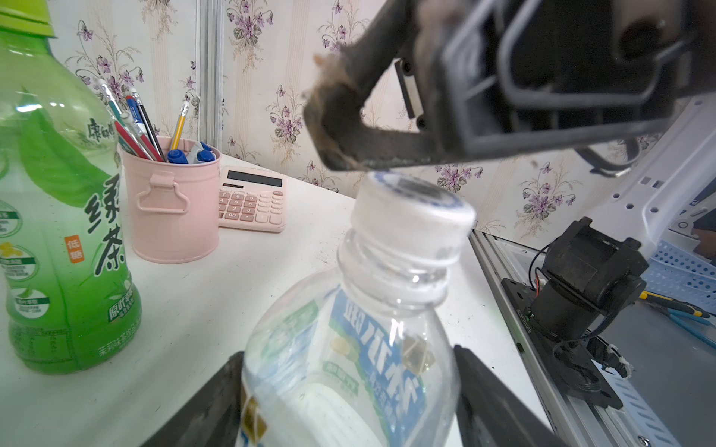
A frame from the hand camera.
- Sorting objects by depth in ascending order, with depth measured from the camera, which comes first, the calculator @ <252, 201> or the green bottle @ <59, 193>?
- the green bottle
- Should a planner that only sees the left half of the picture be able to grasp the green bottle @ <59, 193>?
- yes
